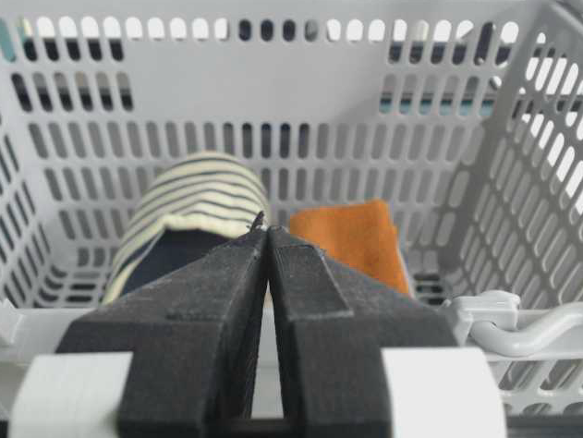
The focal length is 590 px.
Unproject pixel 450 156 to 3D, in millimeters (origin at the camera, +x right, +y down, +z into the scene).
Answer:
(143, -56, 531)

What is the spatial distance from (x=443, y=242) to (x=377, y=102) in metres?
0.16

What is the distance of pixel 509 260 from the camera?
45.3cm

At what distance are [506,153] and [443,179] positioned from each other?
0.266 ft

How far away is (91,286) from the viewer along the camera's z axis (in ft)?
1.81

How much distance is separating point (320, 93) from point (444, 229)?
0.595ft

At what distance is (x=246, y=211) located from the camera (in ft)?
1.39

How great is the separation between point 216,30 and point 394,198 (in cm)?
21.8

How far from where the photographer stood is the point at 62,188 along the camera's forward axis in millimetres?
525

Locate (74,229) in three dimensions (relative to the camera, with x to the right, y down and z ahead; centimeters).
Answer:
(-20.4, 1.0, 54.9)

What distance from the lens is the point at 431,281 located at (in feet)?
1.82

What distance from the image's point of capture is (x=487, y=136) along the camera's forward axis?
493 mm

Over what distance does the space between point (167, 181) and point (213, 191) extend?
5.9 cm

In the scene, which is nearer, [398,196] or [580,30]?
[580,30]

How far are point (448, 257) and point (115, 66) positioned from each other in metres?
0.34

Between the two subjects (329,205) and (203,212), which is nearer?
(203,212)

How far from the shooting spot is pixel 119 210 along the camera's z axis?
0.54 m

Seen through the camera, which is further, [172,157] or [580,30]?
[172,157]

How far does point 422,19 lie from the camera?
436 mm

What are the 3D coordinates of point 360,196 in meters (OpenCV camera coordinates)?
(0.064, -0.021, 0.544)

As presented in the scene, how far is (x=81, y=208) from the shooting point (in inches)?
21.08
